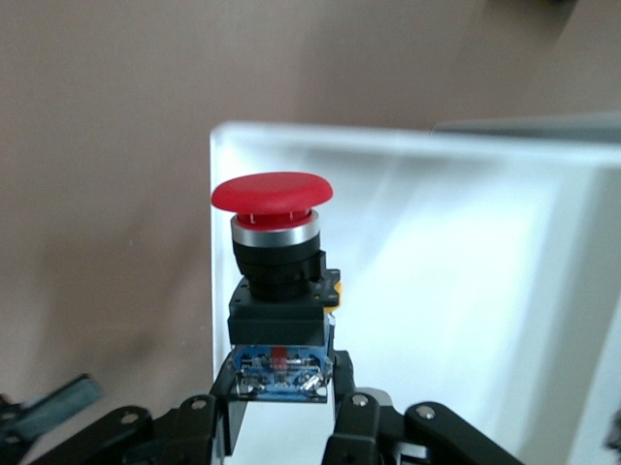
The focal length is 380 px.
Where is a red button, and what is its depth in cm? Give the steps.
Pixel: (268, 201)
Edges: (215, 205), (331, 195)
Span in the image = sqrt((331 - 215)**2 + (205 - 195)**2) = 116 px
True span ~ 3.8 cm
Depth = focal length * true span / span in the image = 380 * 3.8 / 116 = 12.4 cm
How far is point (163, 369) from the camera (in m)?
0.39
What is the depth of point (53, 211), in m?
0.33
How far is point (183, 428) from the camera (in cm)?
10.2
